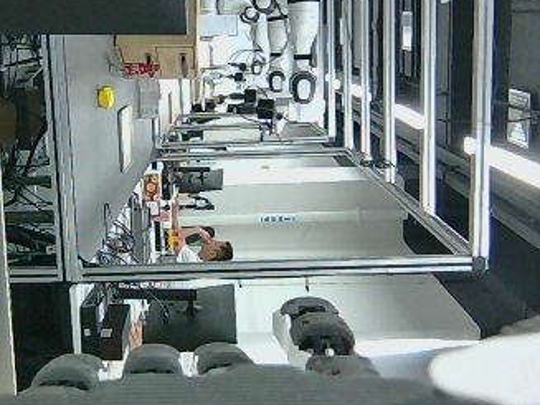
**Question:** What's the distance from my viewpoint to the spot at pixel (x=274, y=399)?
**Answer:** 10 centimetres

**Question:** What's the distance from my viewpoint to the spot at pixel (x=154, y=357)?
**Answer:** 14 centimetres

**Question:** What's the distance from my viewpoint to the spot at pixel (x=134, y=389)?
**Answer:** 10 centimetres

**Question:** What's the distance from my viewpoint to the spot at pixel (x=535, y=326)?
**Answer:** 12 centimetres

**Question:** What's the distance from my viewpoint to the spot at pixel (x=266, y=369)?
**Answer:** 11 centimetres

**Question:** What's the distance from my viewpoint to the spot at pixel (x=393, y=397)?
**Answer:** 10 centimetres

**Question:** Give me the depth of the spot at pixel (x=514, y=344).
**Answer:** 11 centimetres

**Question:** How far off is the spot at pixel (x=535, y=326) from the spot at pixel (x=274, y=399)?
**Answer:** 5 centimetres

